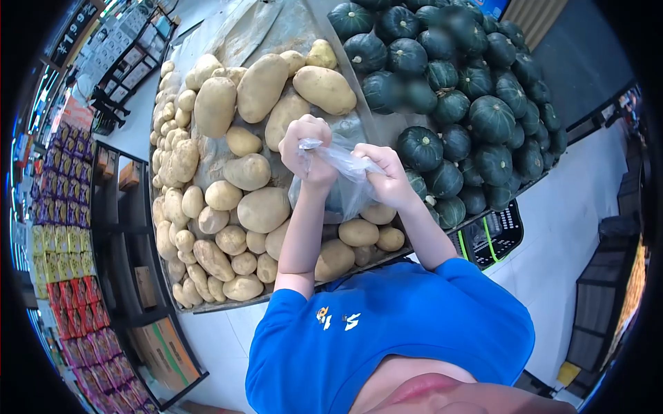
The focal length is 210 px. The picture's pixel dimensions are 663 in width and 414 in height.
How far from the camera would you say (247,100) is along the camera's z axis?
35.7 centimetres

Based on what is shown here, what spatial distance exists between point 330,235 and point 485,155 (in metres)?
0.410

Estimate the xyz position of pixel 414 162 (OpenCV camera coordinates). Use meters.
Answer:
(0.163, -0.072, 0.402)

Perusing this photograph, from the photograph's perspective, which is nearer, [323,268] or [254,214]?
[254,214]

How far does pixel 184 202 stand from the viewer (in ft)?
1.400

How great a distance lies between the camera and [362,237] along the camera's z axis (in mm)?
447

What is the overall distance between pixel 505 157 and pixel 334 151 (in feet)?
1.383

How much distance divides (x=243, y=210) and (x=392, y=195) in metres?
0.313

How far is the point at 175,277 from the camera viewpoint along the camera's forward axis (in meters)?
0.546

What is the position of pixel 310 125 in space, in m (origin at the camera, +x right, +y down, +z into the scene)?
(-0.020, -0.062, 0.174)

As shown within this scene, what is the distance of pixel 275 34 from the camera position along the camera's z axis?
387mm

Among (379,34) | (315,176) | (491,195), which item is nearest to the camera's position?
(315,176)

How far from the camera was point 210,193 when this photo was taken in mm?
412

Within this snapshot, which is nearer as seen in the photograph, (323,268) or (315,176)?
(315,176)

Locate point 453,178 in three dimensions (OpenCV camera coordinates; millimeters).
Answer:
(264, -44, 412)

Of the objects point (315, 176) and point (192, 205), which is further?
point (192, 205)

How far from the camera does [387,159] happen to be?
0.726 ft

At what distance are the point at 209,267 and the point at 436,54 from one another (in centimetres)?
74.4

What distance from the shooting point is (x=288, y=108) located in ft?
1.253

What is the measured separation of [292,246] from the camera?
1.053 feet

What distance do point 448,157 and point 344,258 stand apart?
0.329 metres

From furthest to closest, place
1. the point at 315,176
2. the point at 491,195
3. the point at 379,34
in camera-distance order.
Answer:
the point at 491,195
the point at 379,34
the point at 315,176

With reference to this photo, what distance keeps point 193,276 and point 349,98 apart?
0.616 meters
